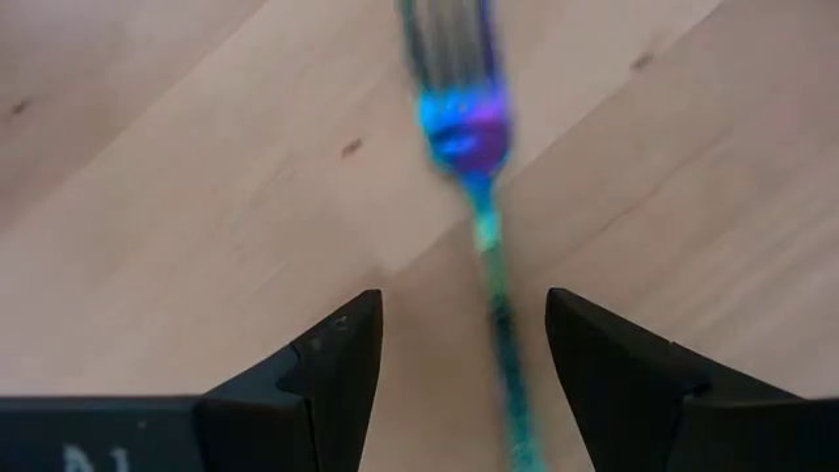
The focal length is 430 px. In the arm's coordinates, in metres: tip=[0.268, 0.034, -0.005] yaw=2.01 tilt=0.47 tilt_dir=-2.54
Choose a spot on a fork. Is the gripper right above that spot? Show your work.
Fork: at (459, 78)
Where the gripper would land: (462, 313)
Error right in the image: about 0.000 m
Error up in the image: about 0.066 m
Image right, in the arm's axes = (cos(yaw), sin(yaw)) = (cos(2.01), sin(2.01)) = (-0.425, 0.905)
Image up, in the arm's axes = (-sin(yaw), cos(yaw)) = (-0.905, -0.425)
Move = error right * image right + error up * image up = 0.000 * (-0.425, 0.905) + 0.066 * (-0.905, -0.425) = (-0.060, -0.028) m
New position = tip + move = (0.268, 0.034) + (-0.060, -0.028) = (0.208, 0.006) m
Distance to move = sqrt((-0.060)^2 + (-0.028)^2) = 0.066 m
Lined up (within 0.02 m)? 0.066 >= 0.02, so no
